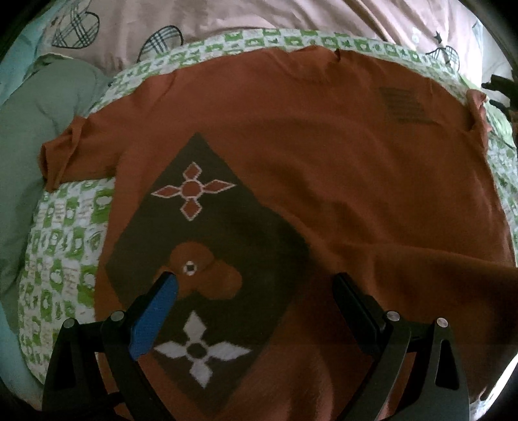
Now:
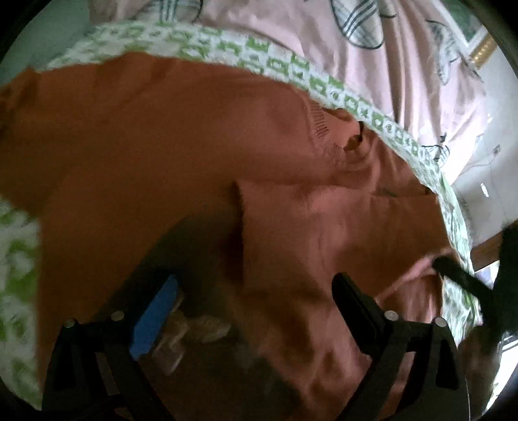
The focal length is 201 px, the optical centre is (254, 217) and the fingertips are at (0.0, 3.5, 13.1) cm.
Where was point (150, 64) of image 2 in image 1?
[163, 80]
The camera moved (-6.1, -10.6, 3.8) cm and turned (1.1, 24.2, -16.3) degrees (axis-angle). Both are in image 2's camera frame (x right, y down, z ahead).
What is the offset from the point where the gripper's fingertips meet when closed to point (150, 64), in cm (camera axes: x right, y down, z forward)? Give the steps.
Match in image 1: (163, 80)
Lens distortion: too large to triangulate
Depth ≈ 14.5 cm
Right of the camera ≈ -11.3 cm
Down from the camera ≈ -16.5 cm
From the fingertips = (right, down, depth) − fingertips = (-11.3, -16.5, 14.5) − (0.0, 3.5, 13.1) = (-11.3, -20.0, 1.4) cm
Between the fingers? no
